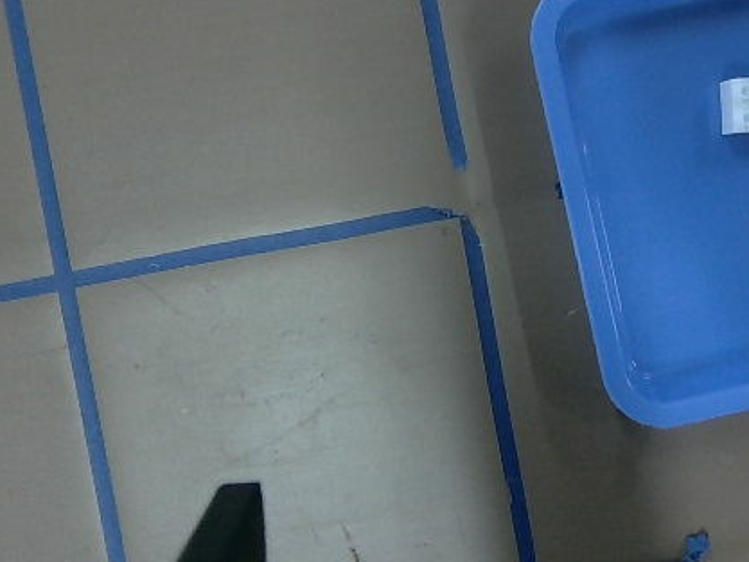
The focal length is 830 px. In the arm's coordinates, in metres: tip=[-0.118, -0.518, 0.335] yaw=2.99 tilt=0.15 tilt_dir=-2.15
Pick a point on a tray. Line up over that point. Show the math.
Tray: at (740, 297)
Where the gripper would land: (448, 302)
Gap right in the image ≈ 0.179 m
Gap up in the image ≈ -0.002 m
Image right, in the arm's axes = (cos(yaw), sin(yaw)) = (cos(2.99), sin(2.99)) = (-0.989, 0.151)
Image up, in the arm's axes = (-sin(yaw), cos(yaw)) = (-0.151, -0.989)
Move = gap right × image right + gap up × image up = 0.179 × (-0.989, 0.151) + (-0.002) × (-0.151, -0.989) = (-0.177, 0.029) m
Target = tip + move = (-0.118, -0.518) + (-0.177, 0.029) = (-0.295, -0.489) m
Distance to move = √((-0.177)² + 0.029²) = 0.179 m
Lined up before moving (within 0.02 m)? 0.179 ≥ 0.02, so no
